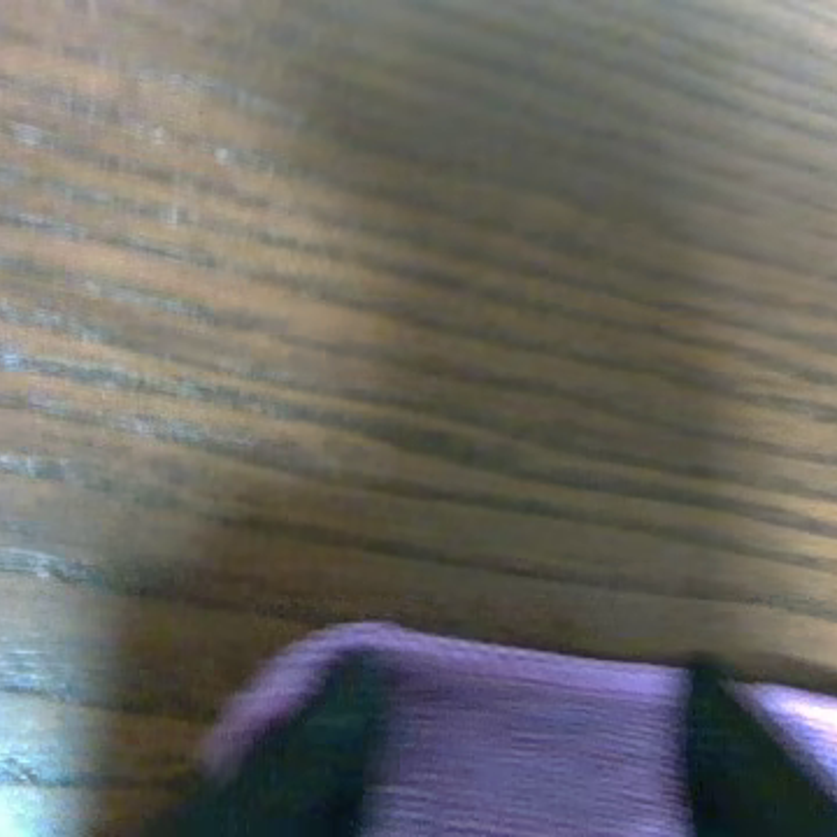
What's the offset between my fingertips and the purple cloth located at (535, 735), per axis of my own frame (m)? Round it. Leave out the unit. Positive means left and up and forward. [0.00, -0.01, 0.00]
